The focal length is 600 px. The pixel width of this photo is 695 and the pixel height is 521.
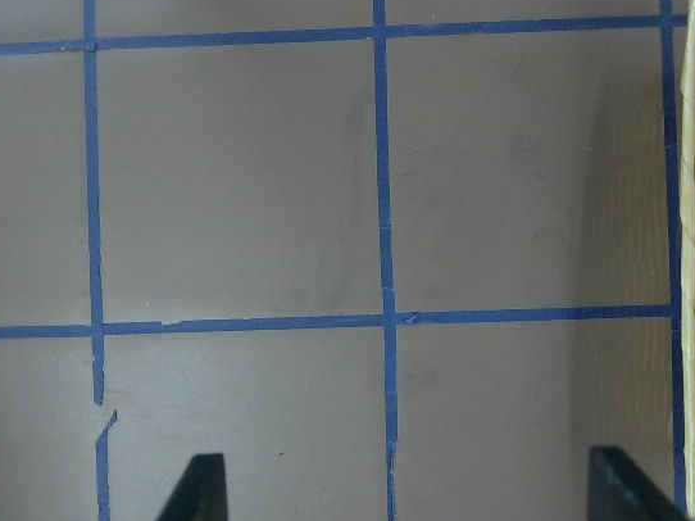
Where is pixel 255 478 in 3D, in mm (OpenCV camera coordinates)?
(-76, 181, 501)

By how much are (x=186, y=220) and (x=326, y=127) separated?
13.9 cm

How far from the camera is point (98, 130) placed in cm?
49.5

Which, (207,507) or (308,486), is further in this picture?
(308,486)

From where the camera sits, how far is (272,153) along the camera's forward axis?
49.1 centimetres

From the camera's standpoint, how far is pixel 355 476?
19.62 inches

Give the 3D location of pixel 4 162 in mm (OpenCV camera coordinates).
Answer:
(-285, -82, 498)

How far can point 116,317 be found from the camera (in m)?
0.500

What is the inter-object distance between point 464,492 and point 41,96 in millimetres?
480

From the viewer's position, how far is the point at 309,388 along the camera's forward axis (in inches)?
19.57

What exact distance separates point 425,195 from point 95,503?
377 mm

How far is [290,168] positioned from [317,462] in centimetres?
24.5

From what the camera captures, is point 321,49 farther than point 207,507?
Yes

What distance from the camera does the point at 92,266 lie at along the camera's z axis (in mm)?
498

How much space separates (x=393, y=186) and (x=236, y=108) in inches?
5.68

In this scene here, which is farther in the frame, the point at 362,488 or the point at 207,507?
the point at 362,488

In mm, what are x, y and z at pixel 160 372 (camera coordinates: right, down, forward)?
(-155, 93, 500)

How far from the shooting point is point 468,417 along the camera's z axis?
1.620 ft

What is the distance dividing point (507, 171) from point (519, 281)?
0.300 ft

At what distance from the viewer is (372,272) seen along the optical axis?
1.615 feet

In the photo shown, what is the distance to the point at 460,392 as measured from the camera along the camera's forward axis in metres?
0.493
